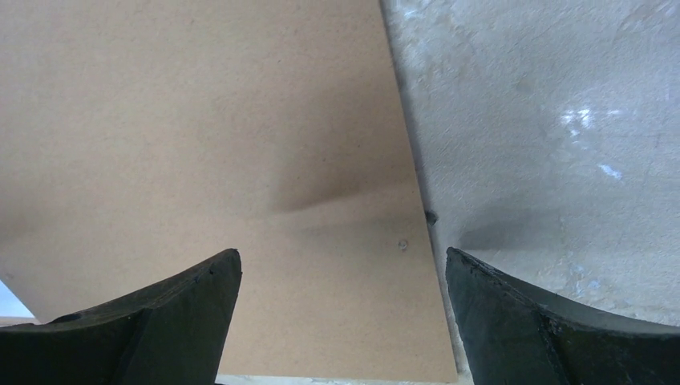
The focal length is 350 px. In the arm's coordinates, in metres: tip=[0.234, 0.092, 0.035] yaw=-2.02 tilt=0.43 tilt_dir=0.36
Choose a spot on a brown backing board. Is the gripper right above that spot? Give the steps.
Brown backing board: pixel (204, 132)
Going straight down, the gripper lands at: (357, 229)
Offset right in the image ≈ -0.075 m
Offset up in the image ≈ 0.042 m
Image right, in the arm's axes = (cos(yaw), sin(yaw)) = (cos(-2.02), sin(-2.02)) = (-0.434, -0.901)
Image up, in the arm's axes = (-sin(yaw), cos(yaw)) = (0.901, -0.434)
Move = offset right × image right + offset up × image up = -0.075 × (-0.434, -0.901) + 0.042 × (0.901, -0.434) = (0.070, 0.049) m
Target = tip + move = (0.234, 0.092) + (0.070, 0.049) = (0.304, 0.141) m
Distance to move = √(0.070² + 0.049²) = 0.085 m
Lined up (within 0.02 m)? 0.085 ≥ 0.02, so no
